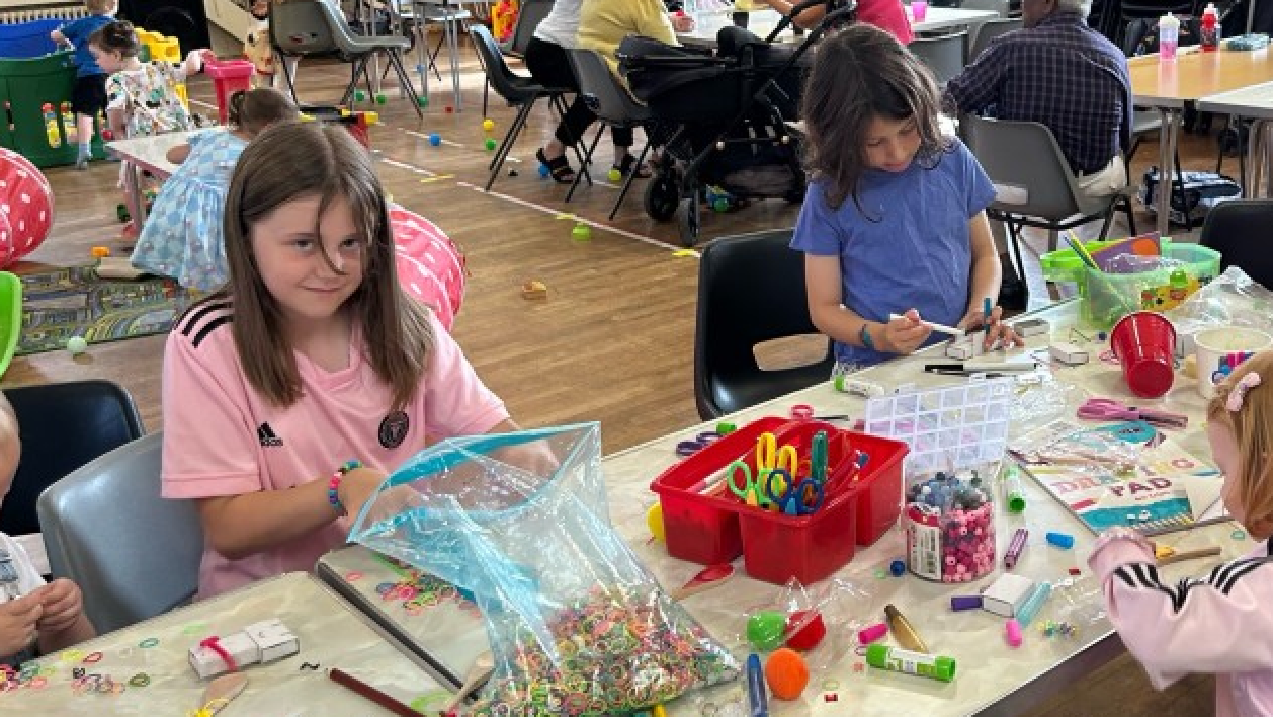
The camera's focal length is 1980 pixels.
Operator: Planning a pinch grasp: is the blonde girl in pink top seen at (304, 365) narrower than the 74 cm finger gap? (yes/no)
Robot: Yes
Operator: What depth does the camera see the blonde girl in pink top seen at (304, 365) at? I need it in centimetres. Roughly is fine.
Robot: About 235 cm
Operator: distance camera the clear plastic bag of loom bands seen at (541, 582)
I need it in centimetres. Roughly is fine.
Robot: About 190 cm
